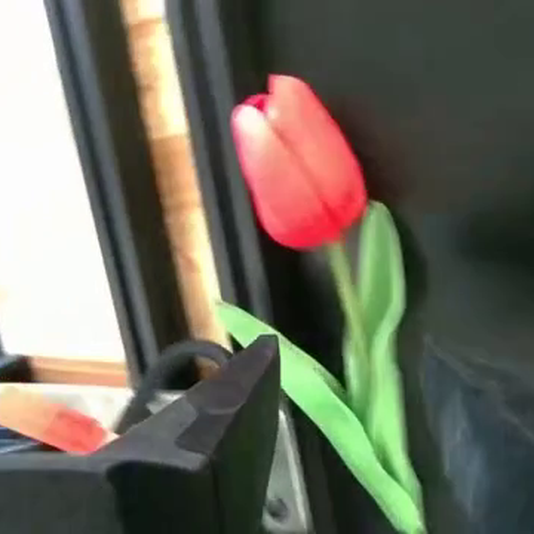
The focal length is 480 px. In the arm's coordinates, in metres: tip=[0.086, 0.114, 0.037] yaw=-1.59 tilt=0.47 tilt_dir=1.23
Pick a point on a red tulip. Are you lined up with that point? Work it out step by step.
Red tulip: at (300, 165)
Going straight down, the gripper lands at: (410, 301)
Gap right in the image ≈ -0.027 m
Gap up in the image ≈ 0.042 m
Image right, in the arm's axes = (cos(yaw), sin(yaw)) = (cos(-1.59), sin(-1.59)) = (-0.019, -1.000)
Image up, in the arm's axes = (-sin(yaw), cos(yaw)) = (1.000, -0.019)
Move = gap right * image right + gap up * image up = -0.027 * (-0.019, -1.000) + 0.042 * (1.000, -0.019) = (0.043, 0.026) m
New position = tip + move = (0.086, 0.114) + (0.043, 0.026) = (0.129, 0.140) m
Distance to move = sqrt(0.043^2 + 0.026^2) = 0.050 m
Lined up (within 0.02 m)? 0.050 >= 0.02, so no
